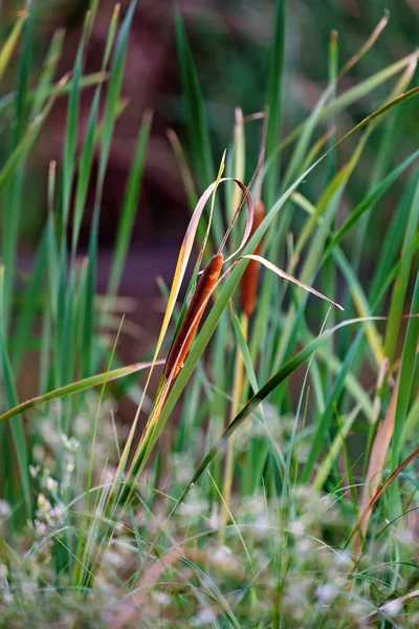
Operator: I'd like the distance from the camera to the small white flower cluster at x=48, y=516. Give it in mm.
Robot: Depth: 1522 mm.
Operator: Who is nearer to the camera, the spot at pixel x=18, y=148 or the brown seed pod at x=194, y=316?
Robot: Looks like the brown seed pod at x=194, y=316.
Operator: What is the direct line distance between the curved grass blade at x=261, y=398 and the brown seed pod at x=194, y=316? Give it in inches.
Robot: About 4.8 in apart.
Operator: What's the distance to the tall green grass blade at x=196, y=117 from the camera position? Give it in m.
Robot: 1.839 m or so.
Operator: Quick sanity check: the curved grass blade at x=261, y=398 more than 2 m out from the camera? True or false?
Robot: False.
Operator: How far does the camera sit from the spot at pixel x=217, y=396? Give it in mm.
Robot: Somewhere near 1902 mm.
